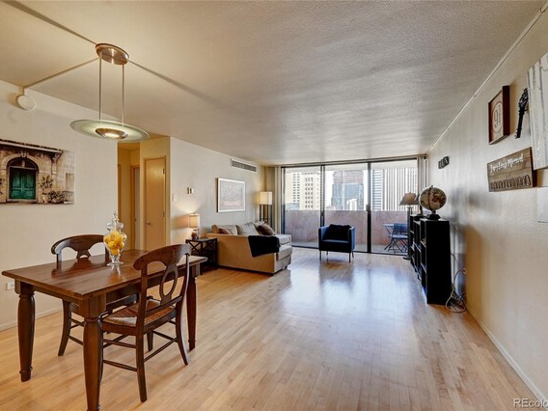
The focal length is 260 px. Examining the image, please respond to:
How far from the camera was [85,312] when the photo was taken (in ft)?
4.77

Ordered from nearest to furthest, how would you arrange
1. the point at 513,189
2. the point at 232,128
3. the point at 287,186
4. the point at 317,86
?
the point at 513,189 → the point at 317,86 → the point at 232,128 → the point at 287,186

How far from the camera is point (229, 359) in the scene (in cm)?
211

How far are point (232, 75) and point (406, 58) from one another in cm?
150

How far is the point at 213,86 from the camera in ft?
8.57

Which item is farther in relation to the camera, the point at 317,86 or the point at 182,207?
the point at 182,207

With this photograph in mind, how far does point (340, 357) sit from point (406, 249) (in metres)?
5.42

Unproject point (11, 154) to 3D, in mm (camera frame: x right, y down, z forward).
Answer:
(-2707, -520, 2560)

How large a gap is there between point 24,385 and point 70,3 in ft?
8.39

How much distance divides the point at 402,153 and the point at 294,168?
2934mm

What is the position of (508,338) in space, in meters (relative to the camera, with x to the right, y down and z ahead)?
(1.90, 1.08, 2.14)

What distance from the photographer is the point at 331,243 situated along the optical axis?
5.76 meters

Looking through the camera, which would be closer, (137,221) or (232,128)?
(232,128)

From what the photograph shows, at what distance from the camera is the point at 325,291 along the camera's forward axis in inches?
148

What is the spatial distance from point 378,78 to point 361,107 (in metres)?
0.72

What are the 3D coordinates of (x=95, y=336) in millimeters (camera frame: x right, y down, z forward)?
(-1051, 770, 1481)

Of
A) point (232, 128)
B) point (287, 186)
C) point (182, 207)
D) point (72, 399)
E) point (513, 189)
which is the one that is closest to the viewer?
point (72, 399)

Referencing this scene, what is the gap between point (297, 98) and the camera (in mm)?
2931

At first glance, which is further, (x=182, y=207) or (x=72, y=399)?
(x=182, y=207)

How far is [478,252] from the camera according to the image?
278 centimetres

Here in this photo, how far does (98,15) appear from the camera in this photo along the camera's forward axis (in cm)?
162

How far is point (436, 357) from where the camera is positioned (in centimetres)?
217

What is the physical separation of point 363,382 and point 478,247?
1966mm
